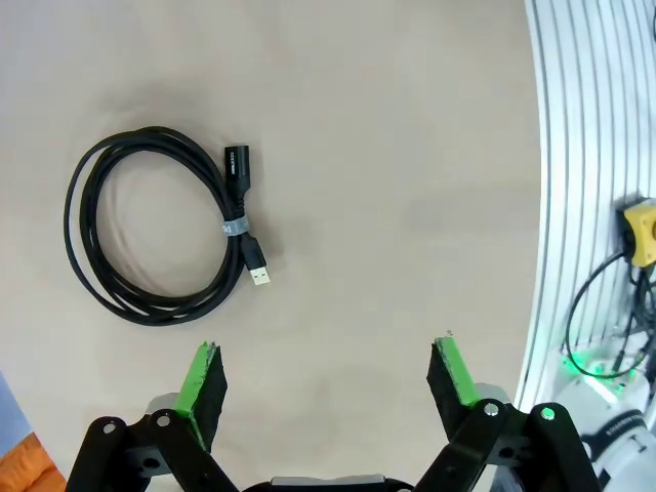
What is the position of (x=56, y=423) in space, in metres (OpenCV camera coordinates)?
(-0.335, 0.213, 0.340)

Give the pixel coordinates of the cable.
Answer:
[151,241]

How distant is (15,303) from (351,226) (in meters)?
0.35

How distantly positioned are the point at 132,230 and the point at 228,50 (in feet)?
0.51

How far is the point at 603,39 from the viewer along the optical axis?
34.3 centimetres

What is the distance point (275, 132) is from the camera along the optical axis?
9.77 inches

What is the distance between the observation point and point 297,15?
223mm

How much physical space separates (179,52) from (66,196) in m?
0.14

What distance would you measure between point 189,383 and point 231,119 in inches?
7.57

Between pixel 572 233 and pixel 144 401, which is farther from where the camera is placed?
pixel 572 233

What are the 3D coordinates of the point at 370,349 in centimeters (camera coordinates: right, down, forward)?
(3.7, 8.0, 30.1)

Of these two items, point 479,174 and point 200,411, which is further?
point 479,174

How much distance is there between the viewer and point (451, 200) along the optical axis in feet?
0.87

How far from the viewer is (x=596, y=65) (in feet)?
1.17

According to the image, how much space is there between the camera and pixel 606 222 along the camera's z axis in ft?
1.39

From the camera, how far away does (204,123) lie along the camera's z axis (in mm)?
245

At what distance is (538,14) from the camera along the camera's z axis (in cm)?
34.1

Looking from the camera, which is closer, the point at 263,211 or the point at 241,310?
the point at 263,211
